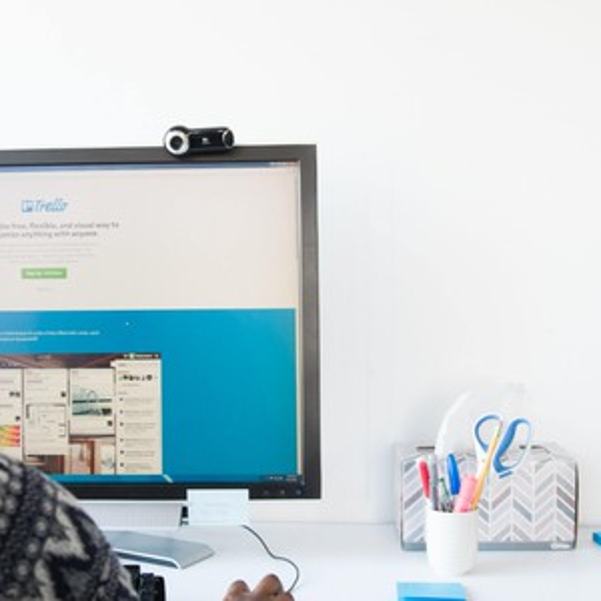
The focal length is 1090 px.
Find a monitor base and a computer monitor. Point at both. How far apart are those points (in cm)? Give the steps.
Monitor base: at (157, 549), depth ≈ 109.4 cm
Computer monitor: at (113, 311), depth ≈ 106.4 cm
Difference across the image ≈ 24.2 cm
Depth difference = 109.4 − 106.4 = 3.0 cm
Straight-line distance = √(difference across the image² + depth difference²) = √(24.2² + 3.0²) = 24.4 cm
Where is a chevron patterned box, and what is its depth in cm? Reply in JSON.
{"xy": [503, 501], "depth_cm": 108.3}
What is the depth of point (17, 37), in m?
1.200
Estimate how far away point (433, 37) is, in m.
1.165
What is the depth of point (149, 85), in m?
1.191
